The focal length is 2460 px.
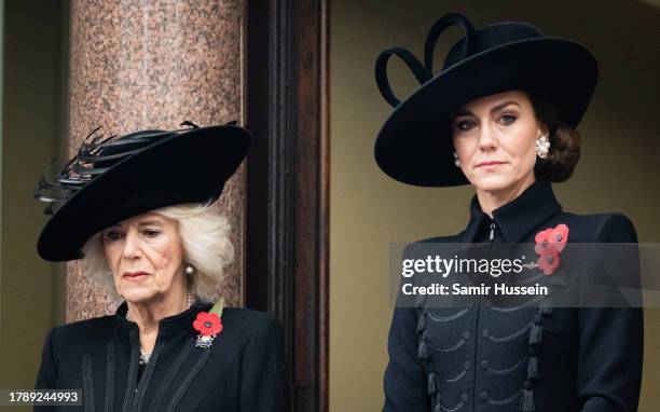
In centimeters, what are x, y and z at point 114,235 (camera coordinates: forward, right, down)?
(739, -65, 9)

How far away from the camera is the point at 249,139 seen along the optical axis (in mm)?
7547

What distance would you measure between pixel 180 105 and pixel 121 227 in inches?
92.0

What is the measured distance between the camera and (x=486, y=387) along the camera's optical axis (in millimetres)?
6951

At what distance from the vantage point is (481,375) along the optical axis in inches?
275

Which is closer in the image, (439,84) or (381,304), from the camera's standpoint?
(439,84)

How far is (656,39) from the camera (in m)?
9.46

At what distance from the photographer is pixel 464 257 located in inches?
292

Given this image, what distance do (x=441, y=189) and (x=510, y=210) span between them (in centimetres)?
231

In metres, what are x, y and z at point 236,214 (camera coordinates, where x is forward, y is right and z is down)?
(9.95, -0.38, 0.03)

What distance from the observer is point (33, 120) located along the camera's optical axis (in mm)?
12299

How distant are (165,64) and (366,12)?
144 centimetres

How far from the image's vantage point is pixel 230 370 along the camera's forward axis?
23.9 ft

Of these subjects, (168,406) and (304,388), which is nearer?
(168,406)

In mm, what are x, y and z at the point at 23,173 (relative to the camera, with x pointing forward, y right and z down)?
(12157, -1514, -162)

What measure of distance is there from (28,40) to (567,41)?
5662 mm

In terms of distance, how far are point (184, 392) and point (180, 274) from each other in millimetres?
392

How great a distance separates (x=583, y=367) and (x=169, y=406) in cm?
125

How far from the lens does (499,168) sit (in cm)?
711

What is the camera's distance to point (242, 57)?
10242mm
